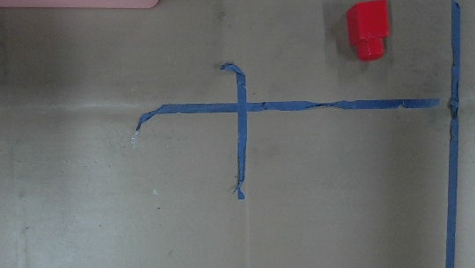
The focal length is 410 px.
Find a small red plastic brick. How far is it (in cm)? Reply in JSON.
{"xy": [367, 26], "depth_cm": 41.3}
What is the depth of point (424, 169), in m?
0.460
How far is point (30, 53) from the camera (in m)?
0.437
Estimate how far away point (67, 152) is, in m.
0.447
